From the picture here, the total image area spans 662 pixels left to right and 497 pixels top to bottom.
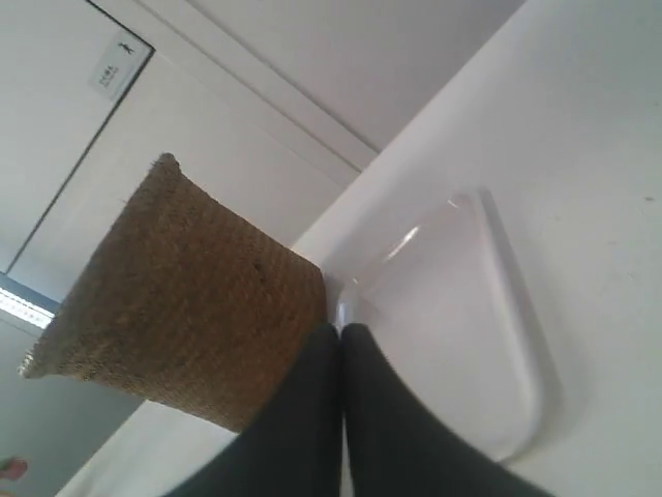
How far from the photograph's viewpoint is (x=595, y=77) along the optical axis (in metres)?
0.419

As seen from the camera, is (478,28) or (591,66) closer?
(591,66)

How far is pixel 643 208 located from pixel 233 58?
83.2 cm

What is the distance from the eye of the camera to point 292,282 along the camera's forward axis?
53.0 centimetres

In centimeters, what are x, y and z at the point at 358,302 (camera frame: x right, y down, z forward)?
(2.9, 7.6, 50.2)

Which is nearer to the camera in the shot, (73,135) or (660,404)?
(660,404)

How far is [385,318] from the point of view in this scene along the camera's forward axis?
0.447 metres

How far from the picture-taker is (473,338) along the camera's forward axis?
0.350 metres

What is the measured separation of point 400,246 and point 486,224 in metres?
0.106

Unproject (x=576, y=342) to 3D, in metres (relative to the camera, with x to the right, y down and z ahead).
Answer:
(0.138, 0.065, 0.286)

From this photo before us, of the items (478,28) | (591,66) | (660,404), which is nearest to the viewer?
(660,404)

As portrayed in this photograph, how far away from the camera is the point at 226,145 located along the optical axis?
109.5cm

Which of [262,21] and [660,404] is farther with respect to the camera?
[262,21]

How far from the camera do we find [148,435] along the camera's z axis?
743 mm

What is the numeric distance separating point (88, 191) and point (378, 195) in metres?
0.828

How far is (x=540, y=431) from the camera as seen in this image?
0.271m

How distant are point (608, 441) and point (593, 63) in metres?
0.319

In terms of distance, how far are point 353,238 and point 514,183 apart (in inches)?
8.81

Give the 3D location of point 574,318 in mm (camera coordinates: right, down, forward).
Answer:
(141, 53, 297)

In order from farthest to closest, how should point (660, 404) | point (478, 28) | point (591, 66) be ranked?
1. point (478, 28)
2. point (591, 66)
3. point (660, 404)

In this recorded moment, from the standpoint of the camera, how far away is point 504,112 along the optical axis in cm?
50.2

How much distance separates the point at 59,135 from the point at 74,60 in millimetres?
179

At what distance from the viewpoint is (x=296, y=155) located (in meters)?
1.104
